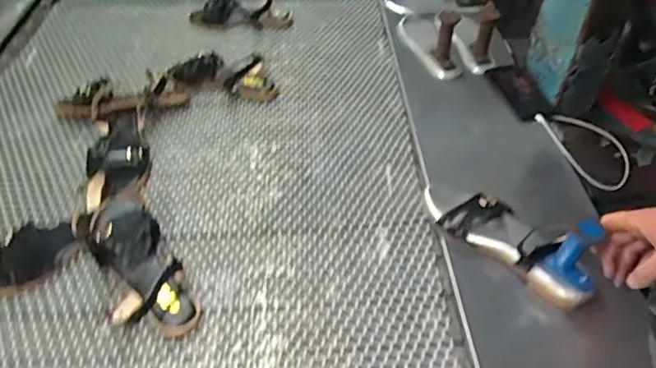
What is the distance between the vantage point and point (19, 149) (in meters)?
0.913

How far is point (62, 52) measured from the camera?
1155 mm

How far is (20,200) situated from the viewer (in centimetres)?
82.1

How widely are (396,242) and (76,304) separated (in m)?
0.447

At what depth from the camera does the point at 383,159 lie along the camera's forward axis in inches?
35.05

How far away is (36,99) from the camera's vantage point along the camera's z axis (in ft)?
3.294

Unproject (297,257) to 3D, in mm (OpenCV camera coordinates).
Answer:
(-43, 105, 748)

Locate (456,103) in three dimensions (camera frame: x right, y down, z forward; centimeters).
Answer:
(25.2, -15.7, 102.4)

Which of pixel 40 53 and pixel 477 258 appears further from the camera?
pixel 40 53

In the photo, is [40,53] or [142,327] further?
[40,53]

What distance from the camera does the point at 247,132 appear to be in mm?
951

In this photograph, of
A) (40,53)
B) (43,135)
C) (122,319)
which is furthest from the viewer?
(40,53)

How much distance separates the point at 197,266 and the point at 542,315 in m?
0.475

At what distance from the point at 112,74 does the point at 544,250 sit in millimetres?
930

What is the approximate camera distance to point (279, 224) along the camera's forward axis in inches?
31.34

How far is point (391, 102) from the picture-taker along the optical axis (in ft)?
3.275

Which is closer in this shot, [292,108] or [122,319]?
[122,319]

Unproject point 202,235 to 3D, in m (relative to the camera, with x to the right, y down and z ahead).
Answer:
(-0.188, 0.077, 0.786)

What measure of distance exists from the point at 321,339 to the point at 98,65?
0.840 m

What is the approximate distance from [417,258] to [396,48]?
0.539 metres

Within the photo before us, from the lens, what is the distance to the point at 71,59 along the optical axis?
1.145 meters

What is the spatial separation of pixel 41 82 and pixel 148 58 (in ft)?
0.702

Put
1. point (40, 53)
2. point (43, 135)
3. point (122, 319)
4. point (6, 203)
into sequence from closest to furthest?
point (122, 319) → point (6, 203) → point (43, 135) → point (40, 53)
